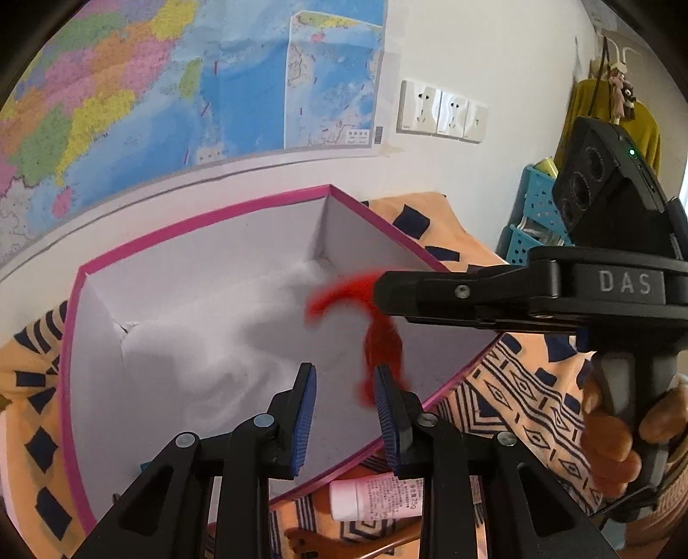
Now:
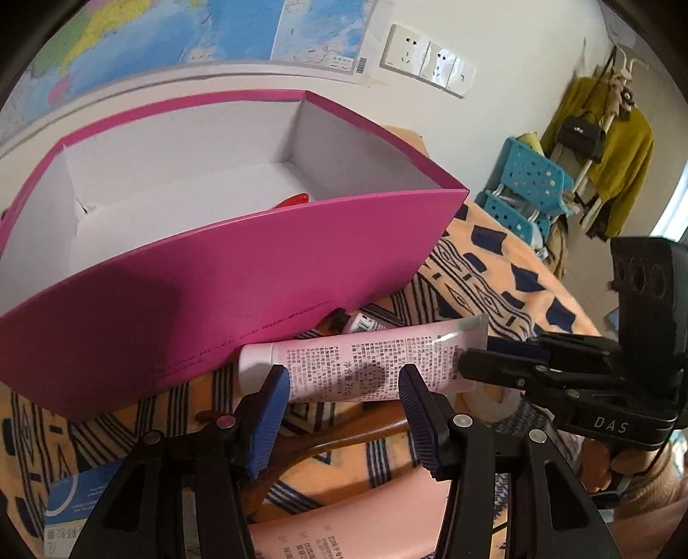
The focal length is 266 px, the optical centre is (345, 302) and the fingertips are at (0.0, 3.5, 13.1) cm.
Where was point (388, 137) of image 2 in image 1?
[419, 252]
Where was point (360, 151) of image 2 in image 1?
[392, 257]
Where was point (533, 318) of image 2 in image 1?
[564, 392]
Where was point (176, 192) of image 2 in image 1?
[217, 306]
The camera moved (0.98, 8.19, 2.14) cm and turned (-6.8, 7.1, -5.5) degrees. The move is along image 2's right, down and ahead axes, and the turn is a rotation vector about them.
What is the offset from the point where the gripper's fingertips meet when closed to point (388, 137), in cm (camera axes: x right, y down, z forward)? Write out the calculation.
Same point in image 1: (419, 252)
Lens distortion: too large to triangulate
Depth by eye ~ 18.8 cm
Right of the camera ~ 3.6 cm
Down from the camera ~ -13.7 cm
From the fingertips = (right, down, depth) - fingertips = (3.6, -13.7, 18.8) - (0.0, 3.5, 13.1) = (3.6, -17.2, 5.7) cm
If I closed now, would that point be between the fingertips? no
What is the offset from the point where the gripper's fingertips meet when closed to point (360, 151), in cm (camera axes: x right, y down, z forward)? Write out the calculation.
Same point in image 1: (392, 257)
Lens distortion: too large to triangulate
Depth by eye ~ 21.7 cm
Right of the camera ~ 1.4 cm
Down from the camera ~ -14.0 cm
From the fingertips = (right, down, depth) - fingertips = (1.4, -14.0, 21.7) - (0.0, 3.5, 13.1) = (1.4, -17.5, 8.6) cm
If I closed now, would that point be between the fingertips? no
